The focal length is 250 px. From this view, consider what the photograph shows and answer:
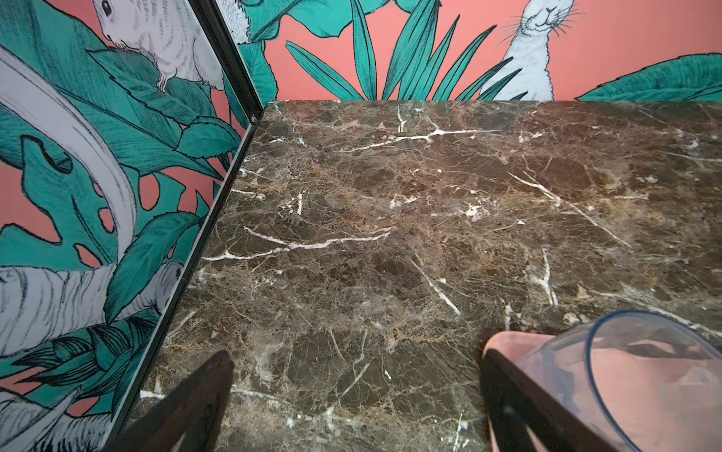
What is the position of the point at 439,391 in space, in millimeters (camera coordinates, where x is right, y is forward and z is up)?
(93, 272, -173)

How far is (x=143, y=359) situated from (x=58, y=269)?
0.174 m

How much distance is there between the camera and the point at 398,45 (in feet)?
1.466

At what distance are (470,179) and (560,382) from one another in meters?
0.280

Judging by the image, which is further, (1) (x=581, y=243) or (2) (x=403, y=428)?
(1) (x=581, y=243)

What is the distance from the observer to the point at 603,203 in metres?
0.359

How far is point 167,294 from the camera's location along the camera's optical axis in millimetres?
400

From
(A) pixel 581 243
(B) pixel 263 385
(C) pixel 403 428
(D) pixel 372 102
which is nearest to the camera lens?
(C) pixel 403 428

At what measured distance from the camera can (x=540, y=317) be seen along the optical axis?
11.70 inches

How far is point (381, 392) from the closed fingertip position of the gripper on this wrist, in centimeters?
22.5

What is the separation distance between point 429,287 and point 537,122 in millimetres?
351

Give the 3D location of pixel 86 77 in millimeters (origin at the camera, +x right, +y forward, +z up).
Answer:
(-293, 278, 144)

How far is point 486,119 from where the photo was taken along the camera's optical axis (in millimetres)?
463

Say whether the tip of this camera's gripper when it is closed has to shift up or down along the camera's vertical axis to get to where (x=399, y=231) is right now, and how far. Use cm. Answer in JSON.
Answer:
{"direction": "up", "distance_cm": 3.3}

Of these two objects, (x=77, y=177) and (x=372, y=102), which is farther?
(x=372, y=102)

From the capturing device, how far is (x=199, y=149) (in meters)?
0.446

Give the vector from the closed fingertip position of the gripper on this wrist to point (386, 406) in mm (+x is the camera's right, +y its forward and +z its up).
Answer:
(36, 176, -136)

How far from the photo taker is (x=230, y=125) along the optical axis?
1.737 ft

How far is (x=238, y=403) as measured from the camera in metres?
0.285

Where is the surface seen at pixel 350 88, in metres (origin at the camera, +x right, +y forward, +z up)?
(-0.006, 0.519, 0.248)

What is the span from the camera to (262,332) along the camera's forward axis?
0.320 metres

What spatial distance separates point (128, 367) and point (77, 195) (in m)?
0.226

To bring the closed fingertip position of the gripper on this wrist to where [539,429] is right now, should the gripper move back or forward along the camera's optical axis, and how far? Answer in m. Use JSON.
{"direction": "back", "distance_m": 0.028}

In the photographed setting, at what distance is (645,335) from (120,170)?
529 mm

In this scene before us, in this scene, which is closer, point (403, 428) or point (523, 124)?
point (403, 428)

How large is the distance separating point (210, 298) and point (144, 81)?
28.9cm

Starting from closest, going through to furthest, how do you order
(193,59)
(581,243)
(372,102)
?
(581,243) < (193,59) < (372,102)
